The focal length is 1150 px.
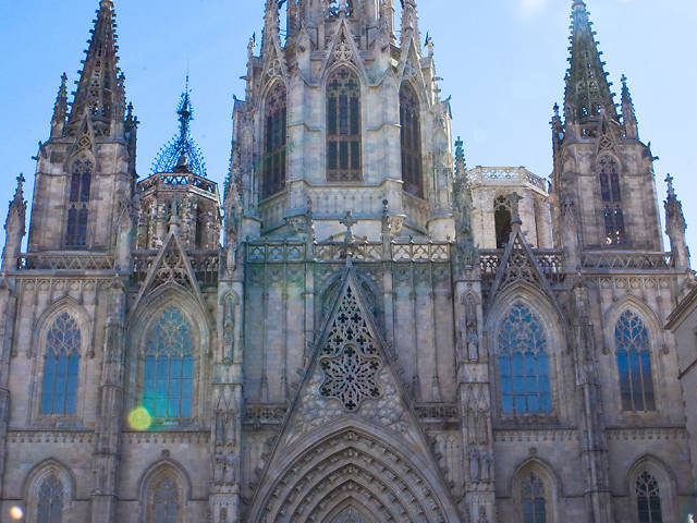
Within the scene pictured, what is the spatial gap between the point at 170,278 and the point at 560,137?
49.1 ft

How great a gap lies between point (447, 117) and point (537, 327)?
1074 cm

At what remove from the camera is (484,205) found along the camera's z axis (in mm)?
61282

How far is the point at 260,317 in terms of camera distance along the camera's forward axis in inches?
1457

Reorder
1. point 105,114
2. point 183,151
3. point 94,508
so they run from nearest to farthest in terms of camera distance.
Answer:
point 94,508, point 105,114, point 183,151

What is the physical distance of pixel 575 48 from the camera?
146 feet

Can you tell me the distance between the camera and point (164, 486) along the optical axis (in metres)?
35.3

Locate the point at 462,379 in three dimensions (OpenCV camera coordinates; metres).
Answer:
(3.44, 3.56, 34.72)

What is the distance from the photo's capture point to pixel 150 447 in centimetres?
3545

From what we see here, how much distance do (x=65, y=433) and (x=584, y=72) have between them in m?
22.8

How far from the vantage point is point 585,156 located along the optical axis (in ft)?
134

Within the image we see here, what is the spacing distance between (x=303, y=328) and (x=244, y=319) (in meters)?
1.89

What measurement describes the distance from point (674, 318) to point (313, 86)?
653 inches

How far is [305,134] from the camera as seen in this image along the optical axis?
140ft

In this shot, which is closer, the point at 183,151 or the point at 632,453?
the point at 632,453

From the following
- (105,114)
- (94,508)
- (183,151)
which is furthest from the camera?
(183,151)

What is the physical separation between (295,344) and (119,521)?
7365mm

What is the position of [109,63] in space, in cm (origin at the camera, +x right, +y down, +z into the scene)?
(-900, -748, 4402)

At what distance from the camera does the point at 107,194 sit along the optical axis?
40.2m

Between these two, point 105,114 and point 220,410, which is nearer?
point 220,410

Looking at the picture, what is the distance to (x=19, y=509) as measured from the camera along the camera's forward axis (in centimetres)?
3481

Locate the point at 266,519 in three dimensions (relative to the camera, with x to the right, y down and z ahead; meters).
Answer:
(-2.38, 7.53, 34.21)
